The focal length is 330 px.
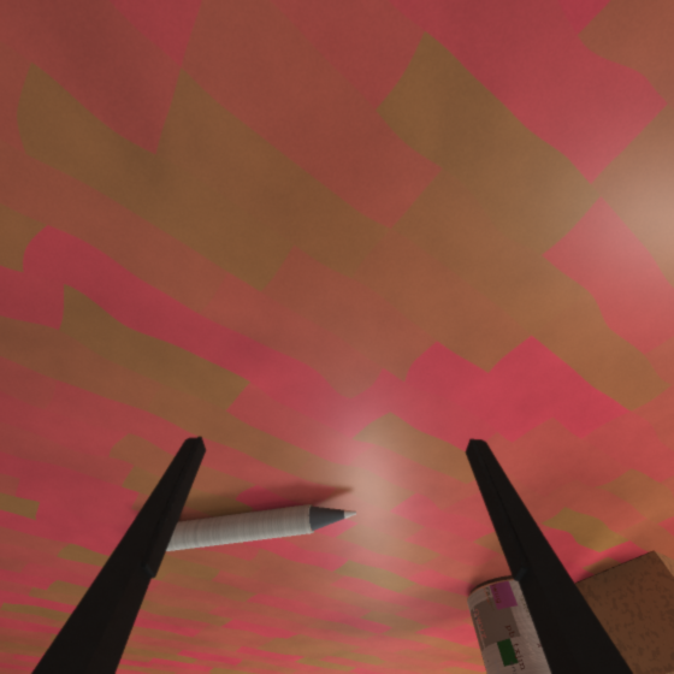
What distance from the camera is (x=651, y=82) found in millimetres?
94

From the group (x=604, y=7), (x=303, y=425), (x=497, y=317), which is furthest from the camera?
(x=303, y=425)

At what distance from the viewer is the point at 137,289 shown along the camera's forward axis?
12.8 cm

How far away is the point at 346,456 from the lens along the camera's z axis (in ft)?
0.612

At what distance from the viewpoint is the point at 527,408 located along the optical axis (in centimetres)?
16.7

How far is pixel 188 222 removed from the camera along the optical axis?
0.375 feet

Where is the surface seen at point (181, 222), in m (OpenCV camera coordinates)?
(-0.054, -0.040, 0.114)

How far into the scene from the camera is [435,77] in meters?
0.093

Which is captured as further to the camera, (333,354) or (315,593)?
(315,593)

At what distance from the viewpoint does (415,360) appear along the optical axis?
0.149 m

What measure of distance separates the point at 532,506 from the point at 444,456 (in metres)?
0.085

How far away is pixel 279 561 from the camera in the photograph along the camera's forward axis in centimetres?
25.7

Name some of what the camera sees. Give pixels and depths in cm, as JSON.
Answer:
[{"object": "marker", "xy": [254, 526], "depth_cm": 20.4}, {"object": "box", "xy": [637, 610], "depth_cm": 24.7}]

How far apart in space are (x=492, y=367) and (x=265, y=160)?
0.126m

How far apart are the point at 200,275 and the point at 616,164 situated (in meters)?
0.146

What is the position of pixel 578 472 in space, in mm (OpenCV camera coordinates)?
(144, 81, 197)

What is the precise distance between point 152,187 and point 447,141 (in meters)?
0.095

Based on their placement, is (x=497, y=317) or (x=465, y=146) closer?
(x=465, y=146)
